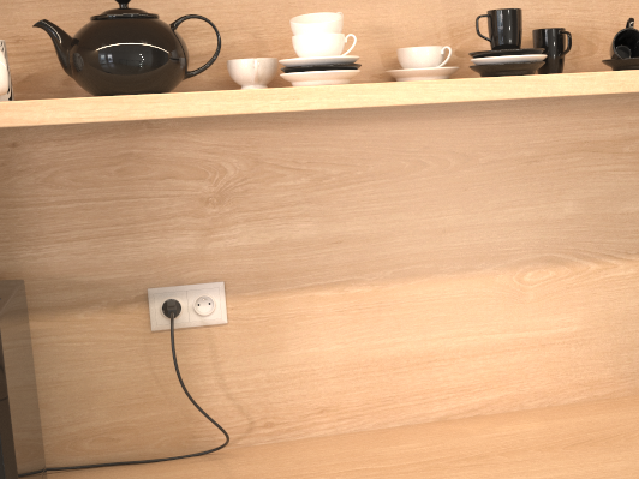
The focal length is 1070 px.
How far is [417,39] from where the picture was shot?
2.13 metres

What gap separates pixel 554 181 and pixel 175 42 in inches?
33.1

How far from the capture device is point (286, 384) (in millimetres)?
2167

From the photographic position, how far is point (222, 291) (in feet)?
6.96

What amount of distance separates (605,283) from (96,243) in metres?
1.06

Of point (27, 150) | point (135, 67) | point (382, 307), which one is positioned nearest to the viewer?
point (135, 67)

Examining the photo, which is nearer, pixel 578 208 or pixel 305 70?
pixel 305 70

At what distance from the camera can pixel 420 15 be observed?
2126 mm

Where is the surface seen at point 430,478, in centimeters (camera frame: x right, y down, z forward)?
(20, 43, 189)

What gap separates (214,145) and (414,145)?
40 cm

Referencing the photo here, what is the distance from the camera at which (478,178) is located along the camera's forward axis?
7.15 feet

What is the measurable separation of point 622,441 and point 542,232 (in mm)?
474

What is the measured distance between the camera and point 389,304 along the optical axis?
2.18 meters

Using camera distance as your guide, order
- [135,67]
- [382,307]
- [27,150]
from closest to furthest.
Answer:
[135,67] < [27,150] < [382,307]

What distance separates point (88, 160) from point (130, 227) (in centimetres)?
15

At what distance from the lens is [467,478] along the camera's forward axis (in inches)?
73.8

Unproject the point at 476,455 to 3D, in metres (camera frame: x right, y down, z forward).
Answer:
(0.30, 0.41, 1.99)

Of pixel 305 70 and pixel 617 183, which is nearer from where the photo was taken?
pixel 305 70

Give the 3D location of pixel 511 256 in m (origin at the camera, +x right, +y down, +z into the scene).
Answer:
(0.40, 0.03, 2.21)

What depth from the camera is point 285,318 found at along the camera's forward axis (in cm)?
215

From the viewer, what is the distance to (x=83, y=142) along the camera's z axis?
6.74 ft

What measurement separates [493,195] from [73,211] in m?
0.83
